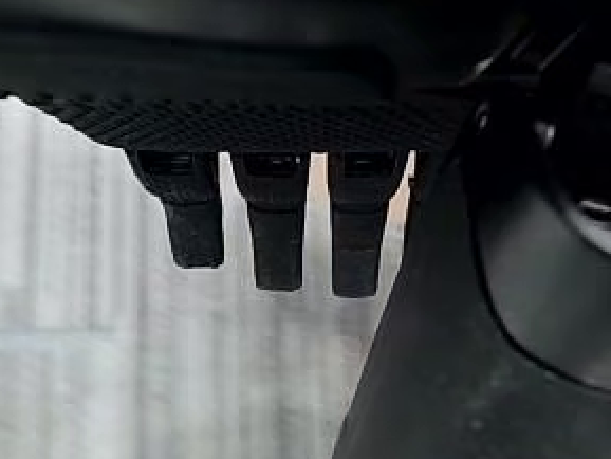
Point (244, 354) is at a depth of 0.616 m.
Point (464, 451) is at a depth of 0.062 m.
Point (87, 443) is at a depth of 0.575 m.
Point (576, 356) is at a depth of 0.054 m.
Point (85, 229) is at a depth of 0.627 m.
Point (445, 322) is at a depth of 0.062 m.
